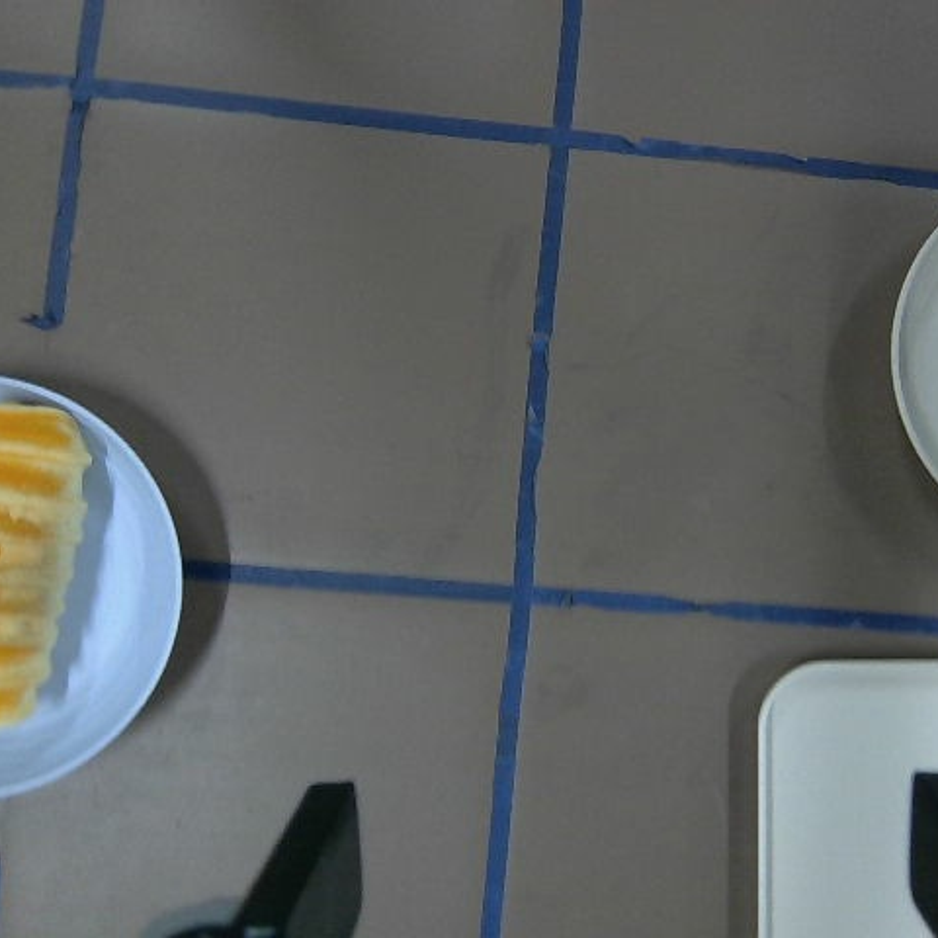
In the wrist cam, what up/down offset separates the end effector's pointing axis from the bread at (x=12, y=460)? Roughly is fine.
37 millimetres up
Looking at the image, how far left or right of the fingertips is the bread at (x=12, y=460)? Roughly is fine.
264 millimetres left
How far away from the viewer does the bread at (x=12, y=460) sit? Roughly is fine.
412 millimetres
